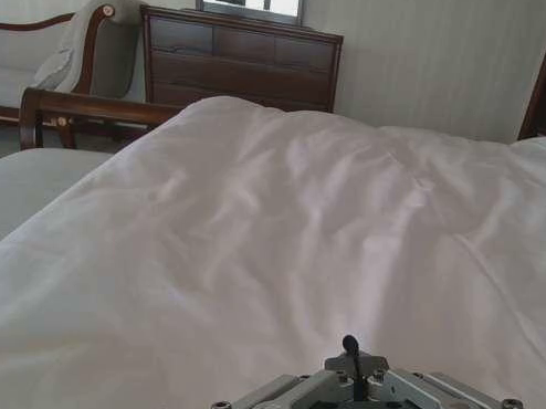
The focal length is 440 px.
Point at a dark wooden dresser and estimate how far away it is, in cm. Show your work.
Pixel: (202, 54)
Edge pixels: (145, 54), (337, 72)
Apparent span = √((337 - 145)² + (72 - 54)²) = 193 px
True span ≈ 113.2 cm
Depth = focal length · true span / apparent span = 440 · 113.2 / 193 = 258.1 cm
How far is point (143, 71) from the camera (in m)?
2.82
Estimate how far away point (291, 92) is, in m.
2.68
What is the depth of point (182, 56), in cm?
253.7
